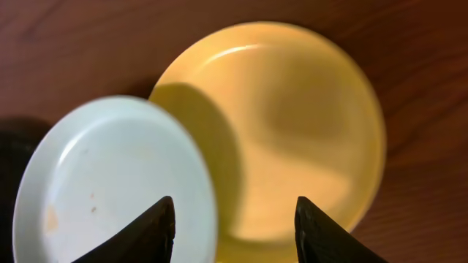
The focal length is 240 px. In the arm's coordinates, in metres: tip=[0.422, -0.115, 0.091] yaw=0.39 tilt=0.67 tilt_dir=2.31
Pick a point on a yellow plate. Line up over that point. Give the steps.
Yellow plate: pixel (293, 125)
Going straight down, the gripper lands at: (265, 198)
Error right in the image ~ 0.025 m
Error up in the image ~ 0.058 m
Image right, in the arm's axes = (cos(yaw), sin(yaw)) = (cos(0.39), sin(0.39)) = (0.925, 0.380)
Image up, in the arm's axes = (-sin(yaw), cos(yaw)) = (-0.380, 0.925)
Move = error right * image right + error up * image up = 0.025 * (0.925, 0.380) + 0.058 * (-0.380, 0.925) = (0.001, 0.063) m
Goal = tip + move = (0.422, -0.115) + (0.001, 0.063) = (0.423, -0.052) m
Distance to move = sqrt(0.001**2 + 0.063**2) = 0.063 m
Already lined up (within 0.02 m)? 0.063 >= 0.02, so no
